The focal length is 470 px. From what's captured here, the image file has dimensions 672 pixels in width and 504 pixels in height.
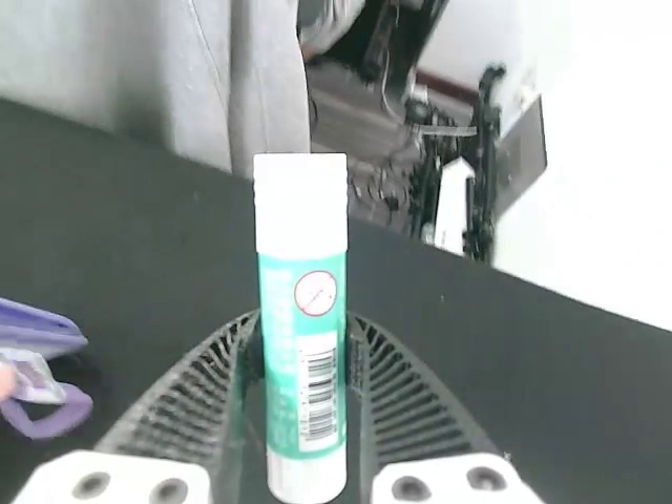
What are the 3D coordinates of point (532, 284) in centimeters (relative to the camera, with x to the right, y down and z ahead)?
(18.3, 3.0, 46.0)

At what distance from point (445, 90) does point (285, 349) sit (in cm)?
178.3

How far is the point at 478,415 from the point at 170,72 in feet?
1.320

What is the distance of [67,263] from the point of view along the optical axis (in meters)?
0.368

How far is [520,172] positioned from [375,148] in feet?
1.819

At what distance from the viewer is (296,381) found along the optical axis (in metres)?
0.124

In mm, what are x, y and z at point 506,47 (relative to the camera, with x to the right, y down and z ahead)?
(527, -665, 1543)

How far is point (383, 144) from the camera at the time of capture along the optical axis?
1.651m

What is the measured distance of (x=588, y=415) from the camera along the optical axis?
40.5 cm

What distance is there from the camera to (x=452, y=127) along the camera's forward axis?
167.8 centimetres

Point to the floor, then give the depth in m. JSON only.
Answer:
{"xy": [352, 95], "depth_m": 1.737}

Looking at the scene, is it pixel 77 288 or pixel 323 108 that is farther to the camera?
pixel 323 108

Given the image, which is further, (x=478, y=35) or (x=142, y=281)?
(x=478, y=35)

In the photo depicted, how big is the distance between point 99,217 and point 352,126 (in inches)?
53.18

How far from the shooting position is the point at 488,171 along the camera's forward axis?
1.406 m

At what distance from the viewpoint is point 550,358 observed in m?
0.423

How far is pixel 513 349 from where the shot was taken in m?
0.419

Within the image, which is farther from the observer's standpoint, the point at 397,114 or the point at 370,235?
the point at 397,114
